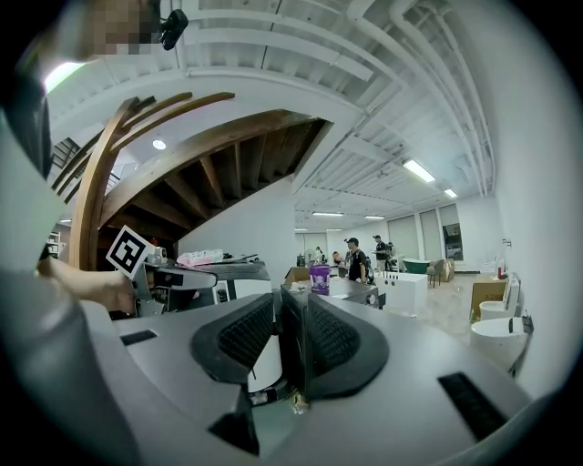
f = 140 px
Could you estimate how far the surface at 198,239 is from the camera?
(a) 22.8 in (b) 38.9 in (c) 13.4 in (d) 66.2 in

d

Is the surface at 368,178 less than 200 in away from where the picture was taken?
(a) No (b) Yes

b

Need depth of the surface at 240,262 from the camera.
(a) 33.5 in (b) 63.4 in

a

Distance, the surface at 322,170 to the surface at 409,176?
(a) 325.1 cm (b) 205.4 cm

b

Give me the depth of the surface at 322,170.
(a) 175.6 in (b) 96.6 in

b

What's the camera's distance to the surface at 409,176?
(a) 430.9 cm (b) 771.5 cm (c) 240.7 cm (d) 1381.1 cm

c

